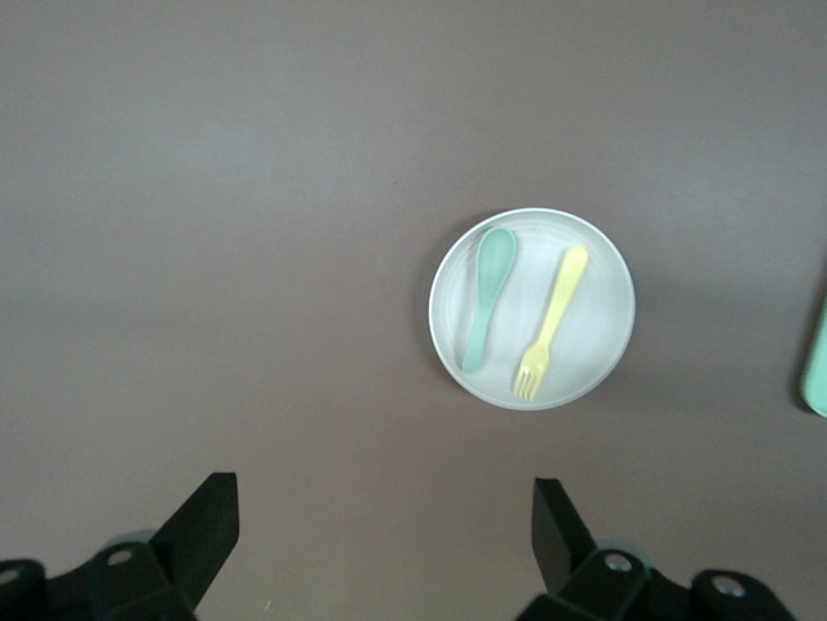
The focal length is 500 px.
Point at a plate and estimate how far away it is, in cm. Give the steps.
Position in the image: (533, 308)
Edge pixels: (428, 309), (635, 309)
Size in the image = 635 - 428 = 207 px
Actual size ≈ 20.7 cm
Depth = focal length · actual size / size in the image = 500 · 20.7 / 207 = 50.0 cm
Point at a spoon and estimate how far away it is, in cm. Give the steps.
Position in the image: (485, 294)
Edge pixels: (473, 371), (501, 228)
Size in the image = √((501 - 473)² + (371 - 228)²) = 146 px
Actual size ≈ 14.7 cm
Depth = focal length · actual size / size in the image = 500 · 14.7 / 146 = 50.3 cm
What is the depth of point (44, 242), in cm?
50.8
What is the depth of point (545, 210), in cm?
47.7
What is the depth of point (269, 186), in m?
0.491
